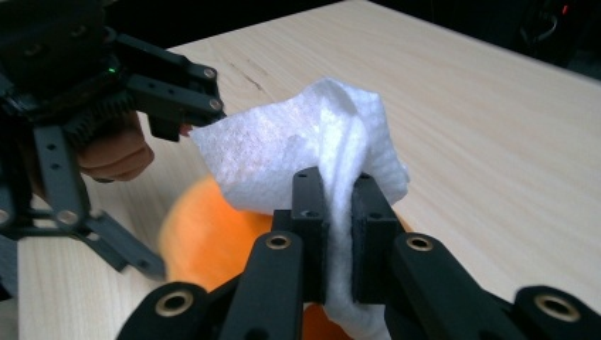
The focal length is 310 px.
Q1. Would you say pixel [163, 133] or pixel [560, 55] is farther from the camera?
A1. Pixel [560, 55], it's more distant.

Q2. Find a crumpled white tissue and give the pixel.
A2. [312, 149]

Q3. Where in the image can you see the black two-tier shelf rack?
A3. I can't spot any black two-tier shelf rack.

